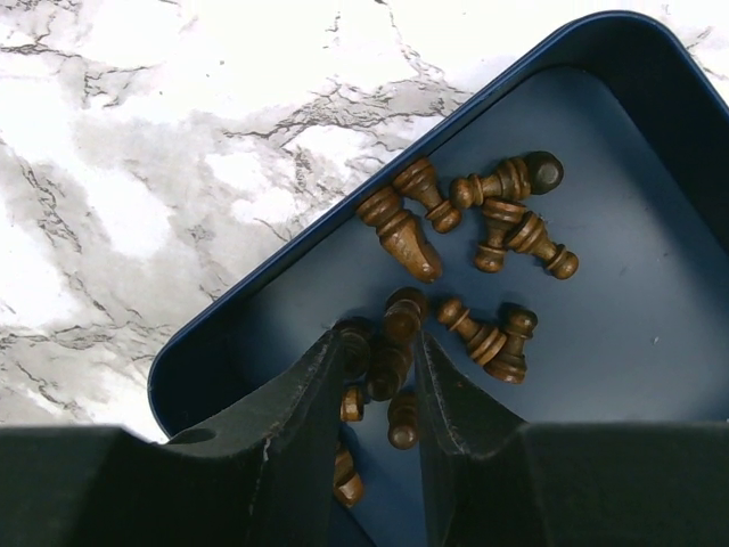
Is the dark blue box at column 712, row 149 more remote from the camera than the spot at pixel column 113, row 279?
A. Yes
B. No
B
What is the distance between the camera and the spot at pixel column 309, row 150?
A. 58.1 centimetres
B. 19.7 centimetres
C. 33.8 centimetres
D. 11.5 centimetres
B
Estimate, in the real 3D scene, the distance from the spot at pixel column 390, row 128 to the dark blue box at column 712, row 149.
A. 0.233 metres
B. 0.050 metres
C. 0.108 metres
C
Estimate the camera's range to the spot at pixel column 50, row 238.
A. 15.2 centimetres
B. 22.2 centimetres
B
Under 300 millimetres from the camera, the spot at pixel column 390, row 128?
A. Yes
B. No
A
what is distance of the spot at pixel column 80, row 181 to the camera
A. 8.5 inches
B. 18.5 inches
A
